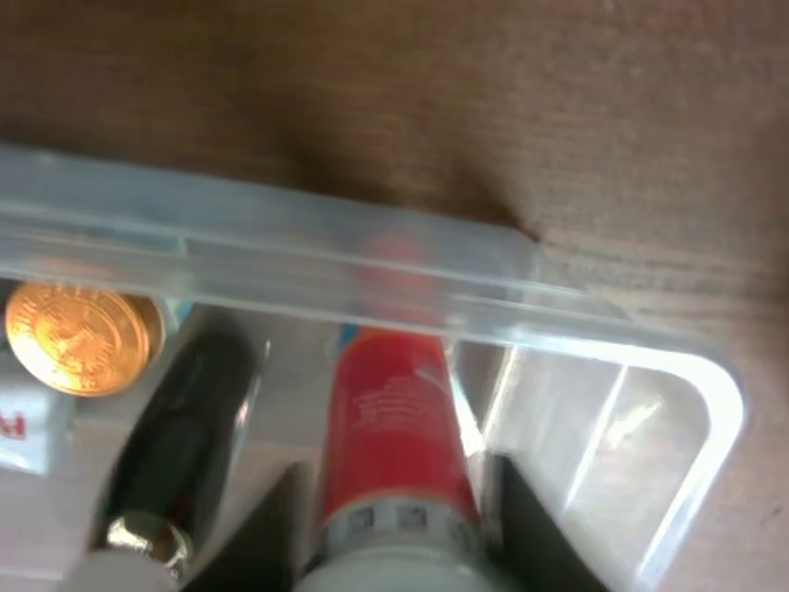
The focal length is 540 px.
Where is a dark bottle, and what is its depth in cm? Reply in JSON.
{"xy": [156, 512], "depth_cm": 13.8}
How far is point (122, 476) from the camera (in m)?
0.146
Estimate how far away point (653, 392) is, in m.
0.129
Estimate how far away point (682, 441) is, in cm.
11.7
